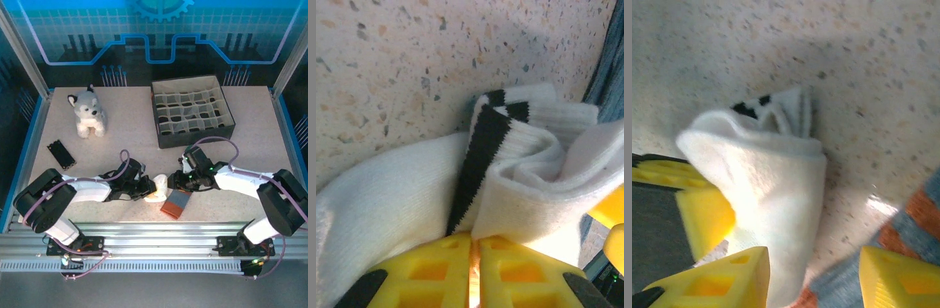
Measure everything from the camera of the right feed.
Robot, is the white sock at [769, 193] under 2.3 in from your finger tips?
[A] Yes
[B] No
[A] Yes
